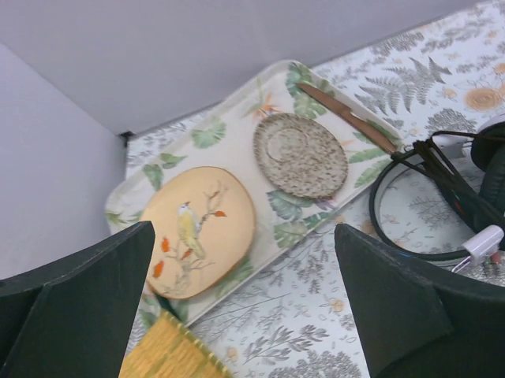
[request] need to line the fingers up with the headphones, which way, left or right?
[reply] right
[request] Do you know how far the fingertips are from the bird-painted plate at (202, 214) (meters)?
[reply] about 0.337 meters
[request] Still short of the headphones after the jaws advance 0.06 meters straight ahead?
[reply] yep
